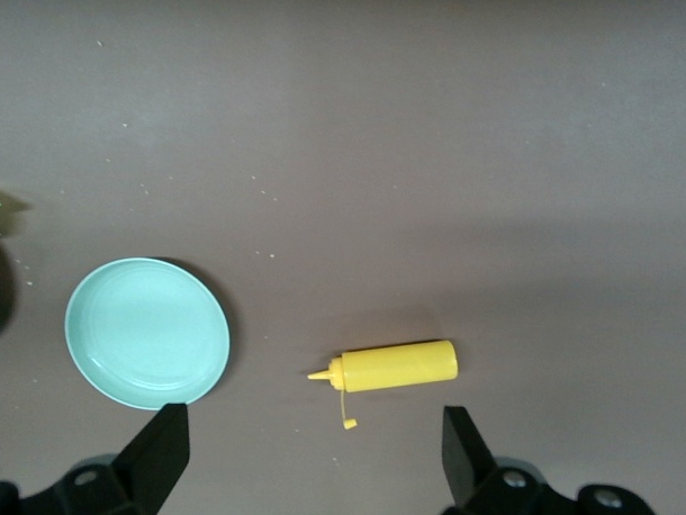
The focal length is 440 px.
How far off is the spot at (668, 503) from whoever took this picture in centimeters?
Somewhere near 61 centimetres.
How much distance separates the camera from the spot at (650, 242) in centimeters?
Looks like 52 centimetres.
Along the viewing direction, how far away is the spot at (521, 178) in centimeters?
Approximately 51 centimetres.
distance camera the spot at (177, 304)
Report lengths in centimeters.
The camera is 54 centimetres from the spot at (177, 304).
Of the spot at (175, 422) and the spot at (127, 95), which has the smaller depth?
I'd say the spot at (175, 422).
